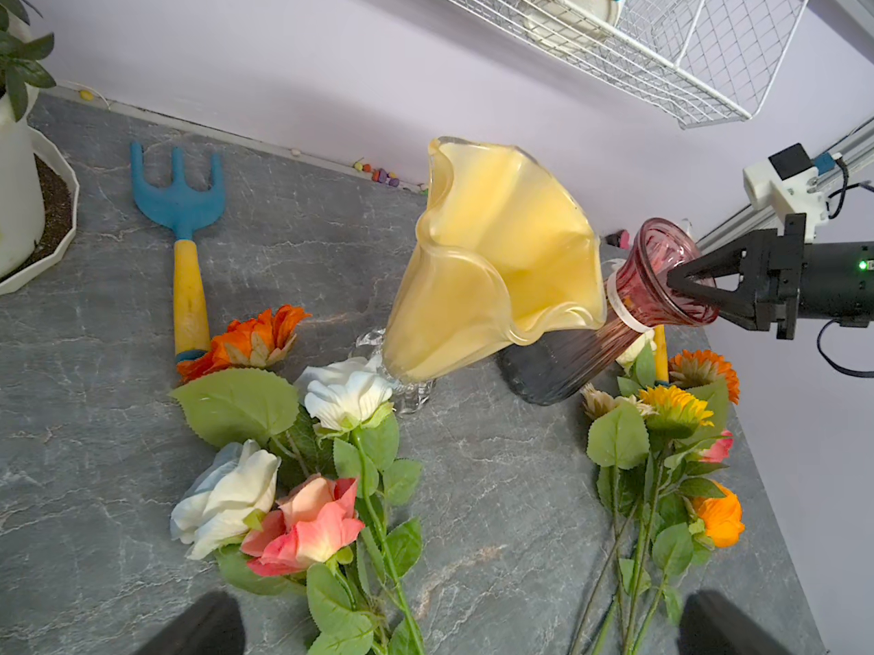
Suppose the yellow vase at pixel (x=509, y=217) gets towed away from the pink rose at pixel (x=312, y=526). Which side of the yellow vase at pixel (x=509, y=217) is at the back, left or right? left
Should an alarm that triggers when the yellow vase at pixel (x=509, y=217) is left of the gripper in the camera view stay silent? yes
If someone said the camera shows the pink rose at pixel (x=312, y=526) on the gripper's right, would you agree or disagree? disagree
